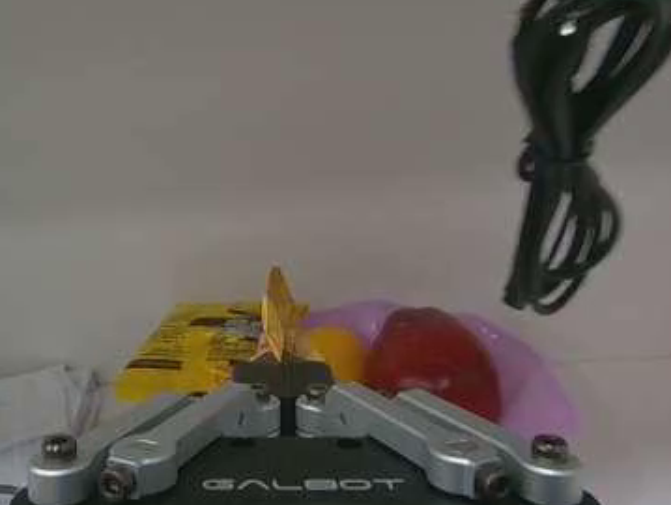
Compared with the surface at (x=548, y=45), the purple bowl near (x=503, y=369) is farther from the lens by 265mm.
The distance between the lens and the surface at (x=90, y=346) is 534mm.
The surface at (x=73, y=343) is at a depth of 533mm.
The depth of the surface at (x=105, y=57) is 454mm.
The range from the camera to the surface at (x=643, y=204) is 492mm.
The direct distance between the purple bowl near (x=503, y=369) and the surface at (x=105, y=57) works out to 314mm.
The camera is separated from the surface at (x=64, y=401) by 489mm.
